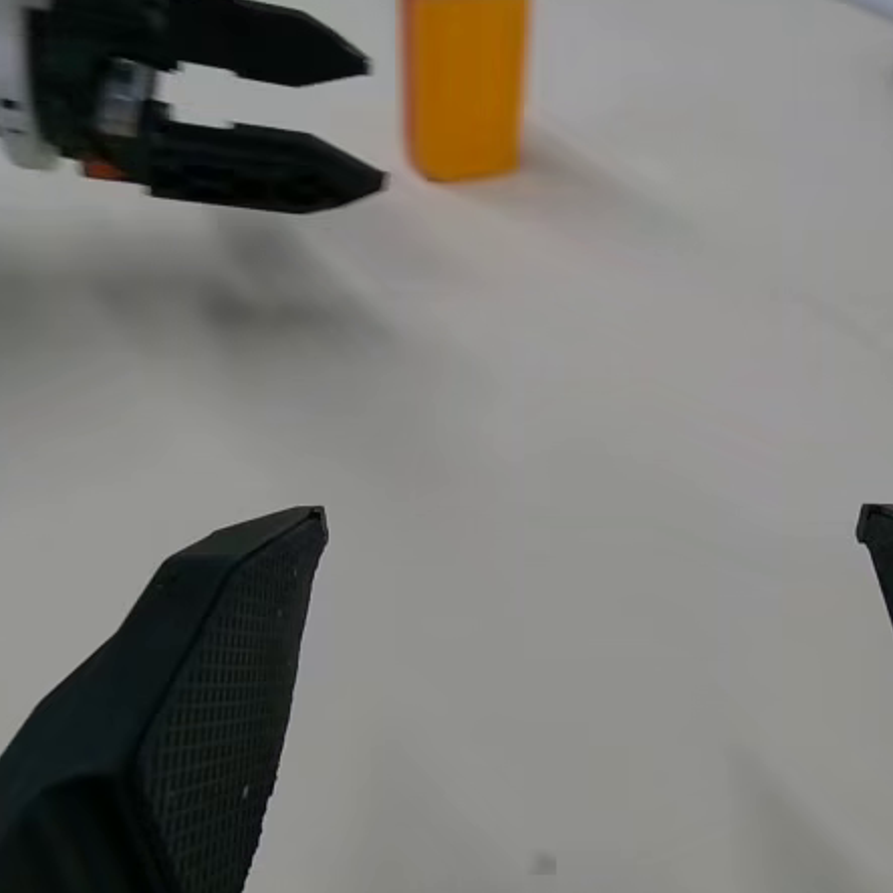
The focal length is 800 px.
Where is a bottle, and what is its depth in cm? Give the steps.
Location: (464, 43)
Edge pixels: (406, 76), (525, 76)
Size in pixels = 525 − 406 = 119 px
True size ≈ 5.8 cm
Depth = focal length × true size ÷ size in pixels = 800 × 5.8 ÷ 119 = 39.0 cm
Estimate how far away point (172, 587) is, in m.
0.073
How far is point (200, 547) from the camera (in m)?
0.082
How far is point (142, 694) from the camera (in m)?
0.061
